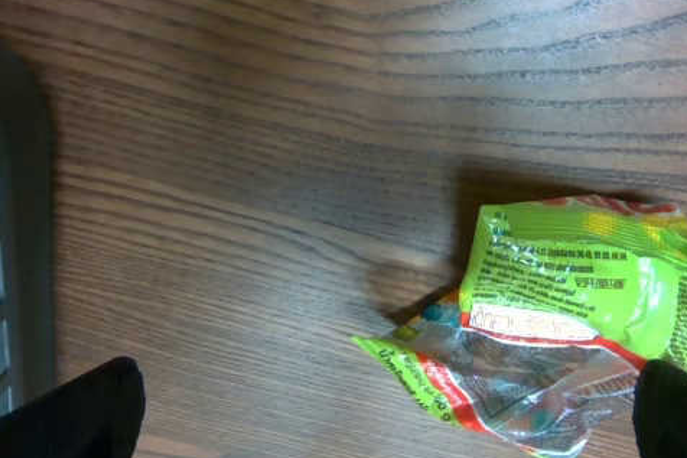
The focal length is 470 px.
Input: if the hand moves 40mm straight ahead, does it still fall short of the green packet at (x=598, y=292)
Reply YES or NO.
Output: YES
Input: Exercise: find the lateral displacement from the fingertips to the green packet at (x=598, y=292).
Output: Right 7.5cm
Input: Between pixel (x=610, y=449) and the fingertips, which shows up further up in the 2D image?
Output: The fingertips
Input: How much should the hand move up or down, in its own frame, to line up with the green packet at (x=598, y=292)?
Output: Down 2.2cm
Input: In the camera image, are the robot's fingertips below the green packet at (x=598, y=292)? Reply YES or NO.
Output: YES
